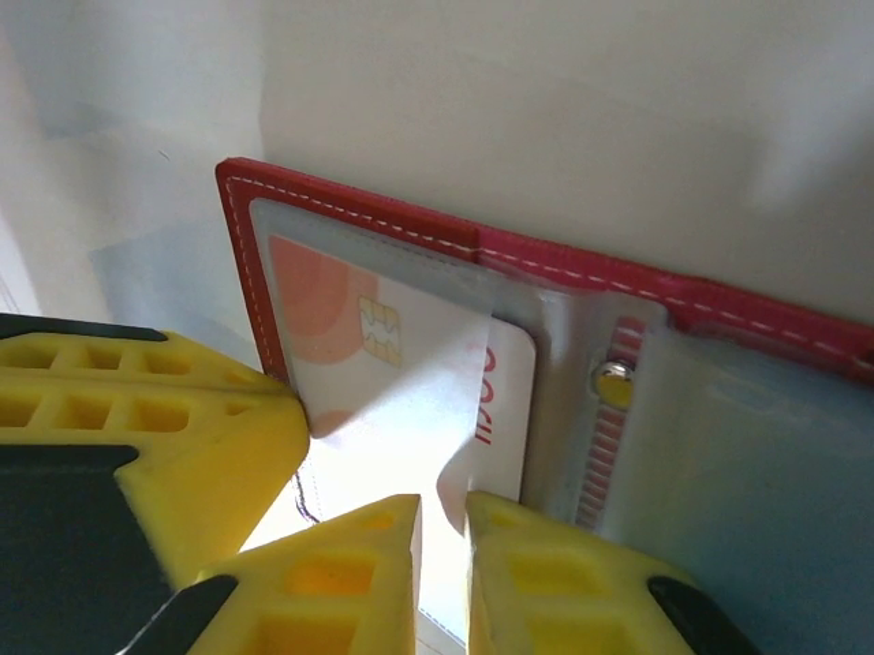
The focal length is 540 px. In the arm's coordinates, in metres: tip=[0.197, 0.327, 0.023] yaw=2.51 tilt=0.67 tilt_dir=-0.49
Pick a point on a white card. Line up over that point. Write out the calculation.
White card: pixel (398, 370)
Spot straight below the gripper: (452, 508)
Gap right in the picture ≈ -0.012 m
Gap up in the picture ≈ 0.026 m
Picture right, in the arm's axes = (cos(yaw), sin(yaw)) = (cos(2.51), sin(2.51)) = (-0.807, 0.590)
Picture up, in the arm's axes = (-sin(yaw), cos(yaw)) = (-0.590, -0.807)
Move = gap right * picture right + gap up * picture up = -0.012 * (-0.807, 0.590) + 0.026 * (-0.590, -0.807) = (-0.006, -0.028) m
New position = tip + move = (0.197, 0.327) + (-0.006, -0.028) = (0.191, 0.299) m
Distance to move = sqrt((-0.006)^2 + (-0.028)^2) = 0.029 m
Already lined up (within 0.02 m)? 0.029 >= 0.02, so no
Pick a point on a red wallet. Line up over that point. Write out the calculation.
Red wallet: pixel (587, 266)
Spot straight below the gripper: (452, 508)
Gap right in the picture ≈ 0.015 m
Gap up in the picture ≈ 0.051 m
Picture right, in the arm's axes = (cos(yaw), sin(yaw)) = (cos(2.51), sin(2.51)) = (-0.807, 0.590)
Picture up, in the arm's axes = (-sin(yaw), cos(yaw)) = (-0.590, -0.807)
Move = gap right * picture right + gap up * picture up = 0.015 * (-0.807, 0.590) + 0.051 * (-0.590, -0.807) = (-0.042, -0.032) m
New position = tip + move = (0.197, 0.327) + (-0.042, -0.032) = (0.155, 0.295) m
Distance to move = sqrt((-0.042)^2 + (-0.032)^2) = 0.053 m
Already lined up (within 0.02 m)? 0.053 >= 0.02, so no
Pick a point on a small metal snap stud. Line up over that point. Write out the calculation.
Small metal snap stud: pixel (615, 386)
Spot straight below the gripper: (452, 508)
Gap right in the picture ≈ 0.022 m
Gap up in the picture ≈ 0.037 m
Picture right, in the arm's axes = (cos(yaw), sin(yaw)) = (cos(2.51), sin(2.51)) = (-0.807, 0.590)
Picture up, in the arm's axes = (-sin(yaw), cos(yaw)) = (-0.590, -0.807)
Move = gap right * picture right + gap up * picture up = 0.022 * (-0.807, 0.590) + 0.037 * (-0.590, -0.807) = (-0.040, -0.017) m
New position = tip + move = (0.197, 0.327) + (-0.040, -0.017) = (0.157, 0.310) m
Distance to move = sqrt((-0.040)^2 + (-0.017)^2) = 0.043 m
Already lined up (within 0.02 m)? 0.043 >= 0.02, so no
